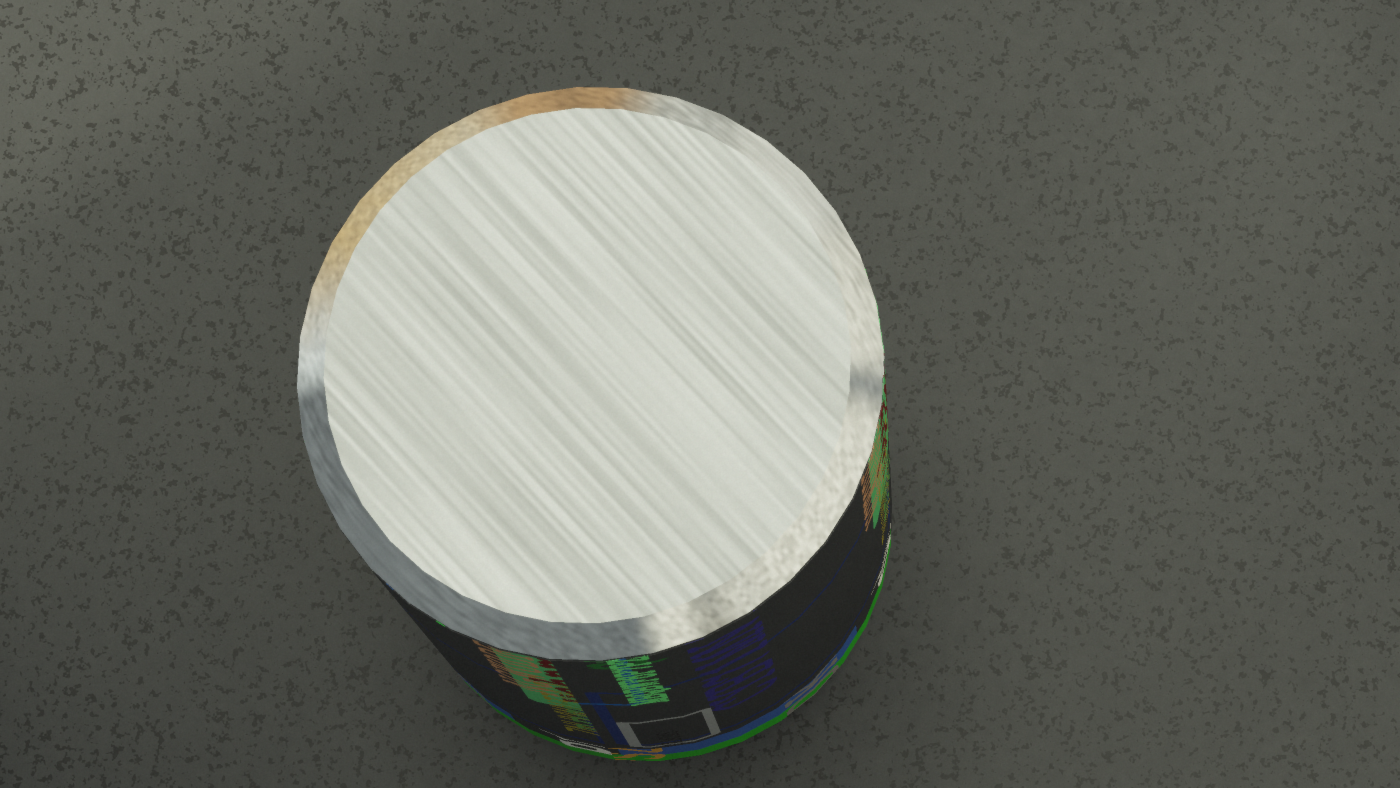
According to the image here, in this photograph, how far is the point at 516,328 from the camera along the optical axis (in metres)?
0.474

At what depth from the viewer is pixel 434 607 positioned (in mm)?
470

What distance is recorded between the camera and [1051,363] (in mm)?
582

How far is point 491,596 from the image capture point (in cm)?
46.7

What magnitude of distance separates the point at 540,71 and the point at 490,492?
142 millimetres

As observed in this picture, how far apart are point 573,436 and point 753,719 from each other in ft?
0.310

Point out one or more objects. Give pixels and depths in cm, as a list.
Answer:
- can [607,417]: 47.1 cm

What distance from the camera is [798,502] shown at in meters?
0.467

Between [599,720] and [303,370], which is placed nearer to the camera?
[303,370]

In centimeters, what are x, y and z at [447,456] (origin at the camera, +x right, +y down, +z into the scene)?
(-3.1, 0.8, 47.1)

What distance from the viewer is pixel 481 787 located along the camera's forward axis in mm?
573

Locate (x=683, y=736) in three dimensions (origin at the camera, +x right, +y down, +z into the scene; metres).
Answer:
(-0.002, 0.049, 0.545)

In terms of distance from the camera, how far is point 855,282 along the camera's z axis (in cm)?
47.5

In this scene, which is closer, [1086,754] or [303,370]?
[303,370]

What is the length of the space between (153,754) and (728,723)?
9.3 cm

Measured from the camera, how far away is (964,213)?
0.588 meters

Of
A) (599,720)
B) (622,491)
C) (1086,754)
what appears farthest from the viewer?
(1086,754)
